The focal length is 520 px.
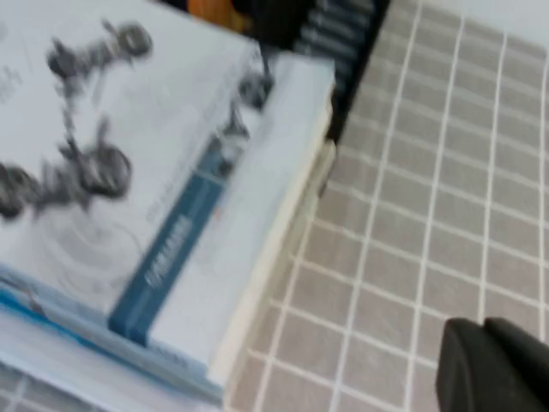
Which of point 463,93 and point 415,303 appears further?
point 463,93

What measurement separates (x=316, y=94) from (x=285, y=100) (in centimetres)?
1.9

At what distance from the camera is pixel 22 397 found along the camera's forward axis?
32.8 centimetres

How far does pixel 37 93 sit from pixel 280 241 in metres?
0.162

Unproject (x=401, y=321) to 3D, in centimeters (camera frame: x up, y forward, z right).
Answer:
(-8.0, 39.8, 9.7)

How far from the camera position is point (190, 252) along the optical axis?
10.58 inches

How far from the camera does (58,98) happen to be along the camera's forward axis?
11.75 inches

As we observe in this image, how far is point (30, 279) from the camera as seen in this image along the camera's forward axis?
0.829 ft

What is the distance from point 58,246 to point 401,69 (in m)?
0.402

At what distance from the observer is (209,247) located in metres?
0.272

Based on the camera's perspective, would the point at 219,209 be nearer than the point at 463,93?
Yes

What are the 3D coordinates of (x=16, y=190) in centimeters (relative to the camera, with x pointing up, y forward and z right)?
(1.3, 26.9, -13.1)

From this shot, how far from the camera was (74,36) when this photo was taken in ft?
1.049

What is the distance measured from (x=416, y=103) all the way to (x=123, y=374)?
0.374 meters

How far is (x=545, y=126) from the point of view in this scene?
0.530 m

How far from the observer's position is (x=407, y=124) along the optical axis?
502 mm

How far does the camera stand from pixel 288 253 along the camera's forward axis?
312 mm

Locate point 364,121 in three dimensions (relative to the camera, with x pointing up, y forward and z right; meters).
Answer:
(0.091, 0.495, 0.086)

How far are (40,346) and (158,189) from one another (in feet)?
0.372

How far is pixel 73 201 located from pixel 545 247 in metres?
0.387

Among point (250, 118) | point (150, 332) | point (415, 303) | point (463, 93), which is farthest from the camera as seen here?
point (463, 93)

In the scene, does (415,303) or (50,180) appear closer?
(50,180)

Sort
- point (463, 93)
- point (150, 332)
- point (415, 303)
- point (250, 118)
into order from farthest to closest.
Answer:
point (463, 93), point (415, 303), point (250, 118), point (150, 332)
